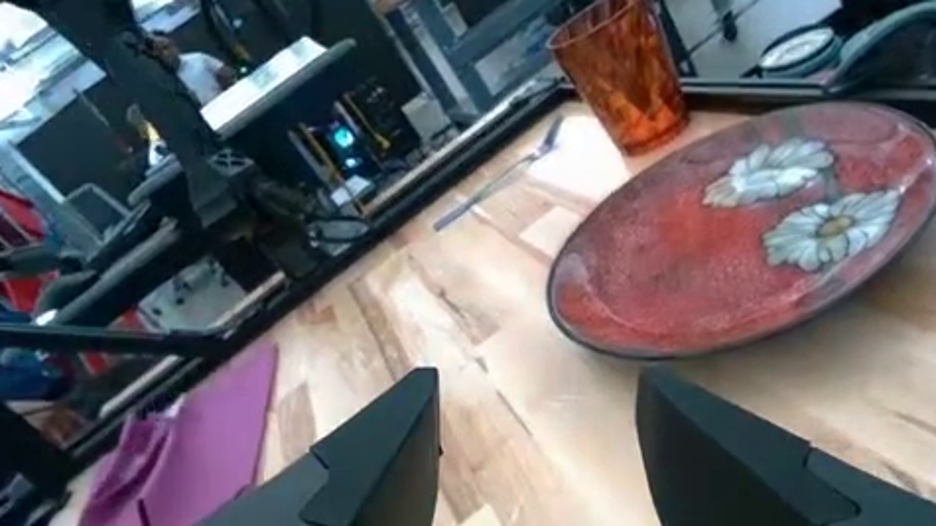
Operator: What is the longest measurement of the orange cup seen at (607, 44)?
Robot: Roughly 141 millimetres.
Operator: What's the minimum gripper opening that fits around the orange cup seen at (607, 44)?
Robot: The orange cup seen at (607, 44): about 79 millimetres.
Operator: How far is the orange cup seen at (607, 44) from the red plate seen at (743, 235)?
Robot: 228 millimetres
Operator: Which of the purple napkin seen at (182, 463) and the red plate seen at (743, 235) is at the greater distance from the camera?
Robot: The purple napkin is farther.
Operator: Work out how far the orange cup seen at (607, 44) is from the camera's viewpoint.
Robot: About 510 millimetres.
